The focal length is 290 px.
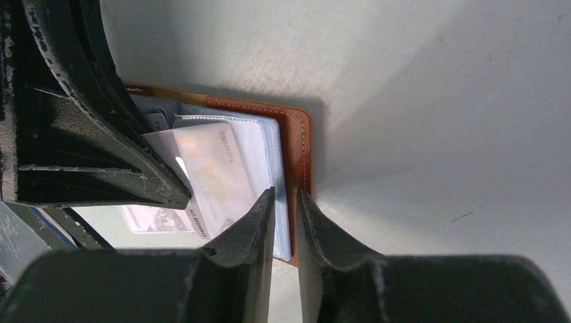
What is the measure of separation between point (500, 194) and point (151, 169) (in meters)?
0.163

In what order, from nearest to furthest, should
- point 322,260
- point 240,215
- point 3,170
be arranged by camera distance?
point 322,260, point 3,170, point 240,215

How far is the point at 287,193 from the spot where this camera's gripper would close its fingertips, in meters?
0.009

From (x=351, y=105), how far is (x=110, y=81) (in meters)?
0.114

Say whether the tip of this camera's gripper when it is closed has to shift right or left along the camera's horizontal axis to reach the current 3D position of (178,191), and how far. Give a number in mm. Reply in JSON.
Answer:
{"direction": "left", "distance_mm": 63}

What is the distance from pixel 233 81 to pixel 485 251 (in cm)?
13.9

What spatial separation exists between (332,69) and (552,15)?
0.068 m

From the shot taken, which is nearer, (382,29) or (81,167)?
(382,29)

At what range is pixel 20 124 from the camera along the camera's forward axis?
118 millimetres

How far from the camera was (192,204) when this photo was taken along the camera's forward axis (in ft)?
0.598

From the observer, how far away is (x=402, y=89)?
0.111m

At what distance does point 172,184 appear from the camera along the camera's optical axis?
16.6cm

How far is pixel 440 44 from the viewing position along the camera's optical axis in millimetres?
99

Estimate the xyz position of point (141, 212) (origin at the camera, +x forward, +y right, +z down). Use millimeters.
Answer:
(211, -108, 37)

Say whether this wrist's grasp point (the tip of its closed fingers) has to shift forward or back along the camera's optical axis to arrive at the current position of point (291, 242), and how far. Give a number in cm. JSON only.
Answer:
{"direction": "forward", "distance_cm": 2.6}

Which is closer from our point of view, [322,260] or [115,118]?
[322,260]

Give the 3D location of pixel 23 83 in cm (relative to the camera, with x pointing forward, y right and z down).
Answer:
(11.1, -10.2, -3.0)

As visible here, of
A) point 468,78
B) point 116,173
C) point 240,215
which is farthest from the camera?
point 240,215

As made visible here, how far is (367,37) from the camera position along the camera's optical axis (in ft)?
0.355

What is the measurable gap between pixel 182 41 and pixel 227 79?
3.1cm

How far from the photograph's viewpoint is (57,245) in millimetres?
377

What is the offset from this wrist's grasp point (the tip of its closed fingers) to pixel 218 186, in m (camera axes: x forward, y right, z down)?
(0.019, -0.039, -0.002)

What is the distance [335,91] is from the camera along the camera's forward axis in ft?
0.404

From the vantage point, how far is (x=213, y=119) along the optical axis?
151 millimetres

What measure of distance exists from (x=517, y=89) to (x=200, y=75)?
13.6cm

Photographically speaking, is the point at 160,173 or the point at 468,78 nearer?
the point at 468,78

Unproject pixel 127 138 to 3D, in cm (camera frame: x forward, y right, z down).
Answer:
(14.0, -7.8, -1.1)
